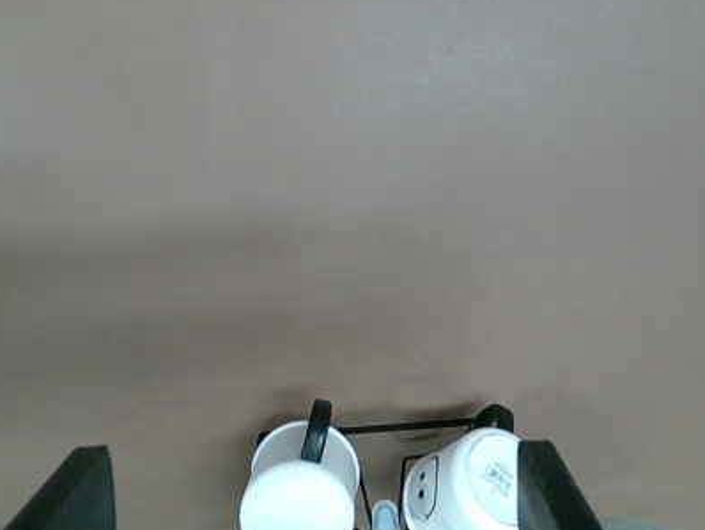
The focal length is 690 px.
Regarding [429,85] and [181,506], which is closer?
[429,85]

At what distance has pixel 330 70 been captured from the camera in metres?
0.601

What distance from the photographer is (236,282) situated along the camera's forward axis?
642 mm

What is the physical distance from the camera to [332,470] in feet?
1.812

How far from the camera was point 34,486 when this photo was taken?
68.5 centimetres

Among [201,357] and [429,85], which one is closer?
[429,85]

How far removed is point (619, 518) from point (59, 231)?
605 millimetres

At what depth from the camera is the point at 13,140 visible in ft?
2.015

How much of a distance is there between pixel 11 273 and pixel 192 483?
26.2 centimetres

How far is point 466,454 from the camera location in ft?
1.787

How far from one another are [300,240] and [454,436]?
242 mm

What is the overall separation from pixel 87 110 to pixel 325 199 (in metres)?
0.228

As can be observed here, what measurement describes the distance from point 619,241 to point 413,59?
0.837ft

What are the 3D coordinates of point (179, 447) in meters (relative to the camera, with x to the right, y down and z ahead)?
(-0.166, 0.174, 0.677)

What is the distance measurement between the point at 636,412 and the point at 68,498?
63.8 cm

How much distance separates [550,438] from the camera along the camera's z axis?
0.675 m

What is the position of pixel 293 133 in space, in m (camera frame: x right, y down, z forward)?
(-0.053, -0.119, 0.613)

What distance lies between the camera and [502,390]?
0.665 meters

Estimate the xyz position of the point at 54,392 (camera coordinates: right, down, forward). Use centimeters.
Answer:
(-28.3, 12.0, 66.5)

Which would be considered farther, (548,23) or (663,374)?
(663,374)

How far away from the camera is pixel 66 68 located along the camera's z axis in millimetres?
601
